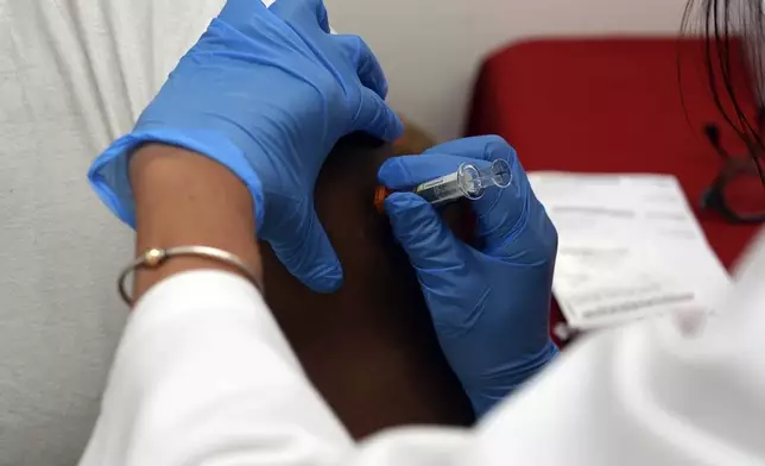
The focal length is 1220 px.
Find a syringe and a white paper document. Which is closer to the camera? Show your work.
Syringe: at (457, 184), depth: about 72.0 cm
White paper document: at (626, 249), depth: about 100.3 cm
Comparison: 72.0 < 100.3
Closer to the camera: syringe
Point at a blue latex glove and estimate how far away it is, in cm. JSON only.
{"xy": [481, 279], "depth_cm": 75.0}
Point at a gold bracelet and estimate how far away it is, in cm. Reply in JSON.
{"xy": [177, 251], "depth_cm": 60.3}
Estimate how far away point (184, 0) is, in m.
0.832
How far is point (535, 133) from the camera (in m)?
1.108
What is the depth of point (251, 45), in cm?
73.0
